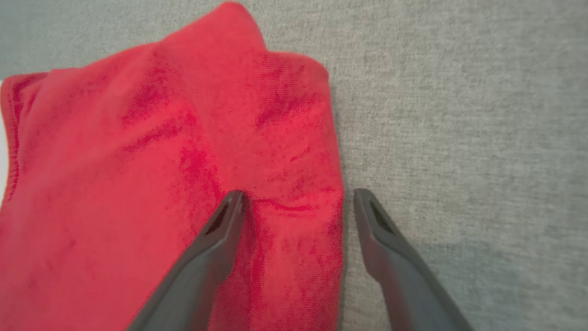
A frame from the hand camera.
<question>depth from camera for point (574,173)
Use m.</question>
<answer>Around 0.081 meters.</answer>
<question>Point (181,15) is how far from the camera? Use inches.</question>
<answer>Around 6.2 inches.</answer>
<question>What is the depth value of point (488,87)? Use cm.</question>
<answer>Around 9.4 centimeters.</answer>
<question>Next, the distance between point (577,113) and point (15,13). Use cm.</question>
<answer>Around 43.2 centimeters.</answer>
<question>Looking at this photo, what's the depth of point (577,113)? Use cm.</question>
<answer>Around 8.4 centimeters.</answer>
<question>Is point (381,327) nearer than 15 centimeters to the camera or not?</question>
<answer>Yes.</answer>
